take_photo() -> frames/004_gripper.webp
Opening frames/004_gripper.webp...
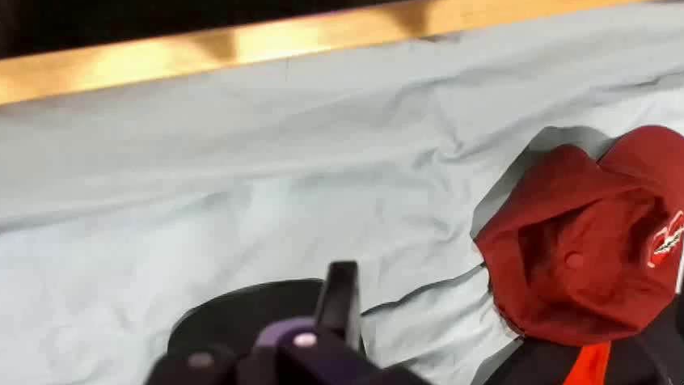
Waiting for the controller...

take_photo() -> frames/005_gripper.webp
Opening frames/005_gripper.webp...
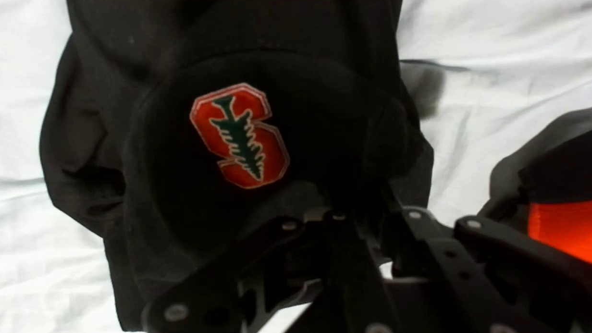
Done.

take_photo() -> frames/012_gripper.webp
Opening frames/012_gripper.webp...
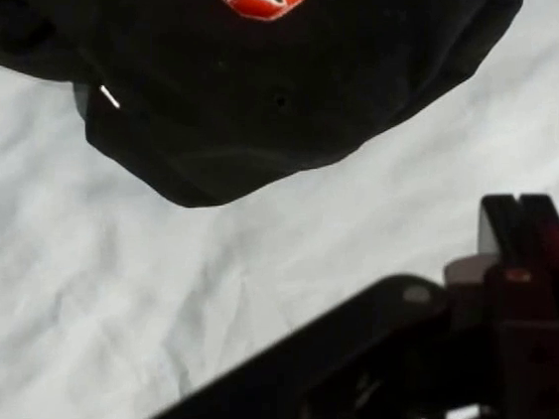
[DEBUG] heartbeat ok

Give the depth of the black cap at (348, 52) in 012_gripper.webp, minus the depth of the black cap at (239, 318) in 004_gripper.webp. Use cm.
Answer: -21.7 centimeters
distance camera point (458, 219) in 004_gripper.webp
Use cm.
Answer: Roughly 51.7 centimeters
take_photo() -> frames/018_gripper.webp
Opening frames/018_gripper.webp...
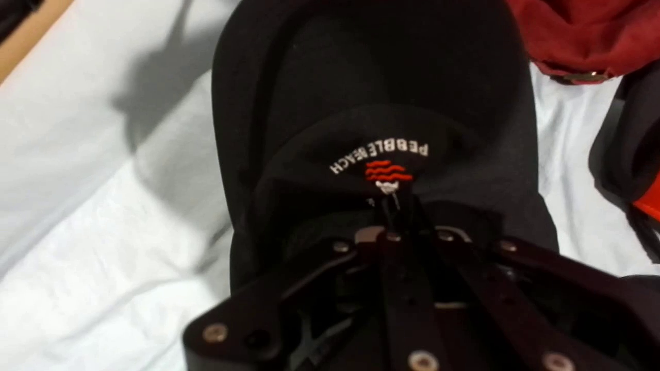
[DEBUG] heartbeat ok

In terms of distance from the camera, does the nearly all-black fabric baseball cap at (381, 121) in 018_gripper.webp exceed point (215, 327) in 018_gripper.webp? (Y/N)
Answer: Y
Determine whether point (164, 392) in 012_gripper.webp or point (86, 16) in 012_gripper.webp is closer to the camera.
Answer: Point (86, 16) in 012_gripper.webp
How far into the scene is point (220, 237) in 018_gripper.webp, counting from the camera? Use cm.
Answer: Roughly 30.6 centimeters
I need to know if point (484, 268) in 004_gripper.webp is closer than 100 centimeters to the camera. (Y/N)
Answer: Y
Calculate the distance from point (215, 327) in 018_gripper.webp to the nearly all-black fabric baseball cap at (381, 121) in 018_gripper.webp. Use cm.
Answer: Roughly 9.2 centimeters
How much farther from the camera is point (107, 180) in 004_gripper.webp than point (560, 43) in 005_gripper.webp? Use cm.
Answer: 24.5 centimeters
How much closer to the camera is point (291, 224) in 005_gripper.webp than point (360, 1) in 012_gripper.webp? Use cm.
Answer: 15.2 centimeters
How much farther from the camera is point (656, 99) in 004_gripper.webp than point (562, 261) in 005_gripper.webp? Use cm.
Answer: 41.3 centimeters
